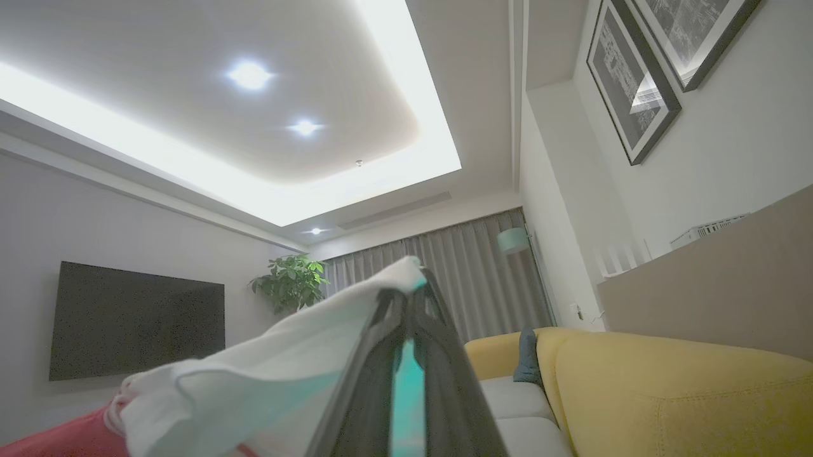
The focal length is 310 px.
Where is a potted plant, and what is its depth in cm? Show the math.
Position in the image: (289, 286)
Opposite edges: (255, 293), (320, 275)
Size in pixels = sqrt((320 - 255)^2 + (293 - 275)^2) = 67 px
Physical size: about 73.1 cm
Depth = focal length * physical size / size in pixels = 310 * 73.1 / 67 = 338.2 cm
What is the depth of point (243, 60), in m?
1.828
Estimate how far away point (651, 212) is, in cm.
136.0
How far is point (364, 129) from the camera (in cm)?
255.4
